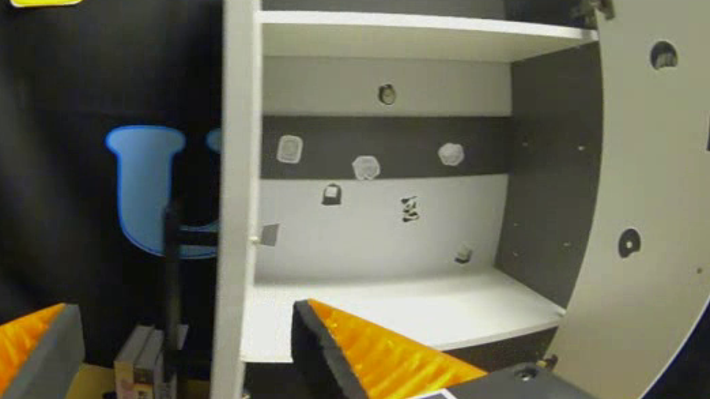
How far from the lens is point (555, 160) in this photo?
22.10 inches

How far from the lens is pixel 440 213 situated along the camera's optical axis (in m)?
0.705

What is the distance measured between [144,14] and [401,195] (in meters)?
0.541

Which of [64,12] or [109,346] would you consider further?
[109,346]

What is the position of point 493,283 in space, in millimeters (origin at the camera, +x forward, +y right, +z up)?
(667, 229, -157)

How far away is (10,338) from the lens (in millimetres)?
93

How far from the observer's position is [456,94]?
25.96 inches

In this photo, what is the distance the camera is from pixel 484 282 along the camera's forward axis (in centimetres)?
67.4

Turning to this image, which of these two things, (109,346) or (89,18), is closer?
(89,18)

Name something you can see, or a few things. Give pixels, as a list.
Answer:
- dark post (173,278)
- white shoe cabinet (404,40)

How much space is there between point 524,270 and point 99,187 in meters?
0.712

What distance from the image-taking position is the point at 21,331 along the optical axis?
0.098 metres

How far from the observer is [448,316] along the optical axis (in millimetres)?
566

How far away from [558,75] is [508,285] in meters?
0.345

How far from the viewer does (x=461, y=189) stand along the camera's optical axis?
2.304 ft

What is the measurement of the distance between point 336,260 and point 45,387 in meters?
0.604

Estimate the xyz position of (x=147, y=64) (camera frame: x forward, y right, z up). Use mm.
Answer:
(618, -333, 248)
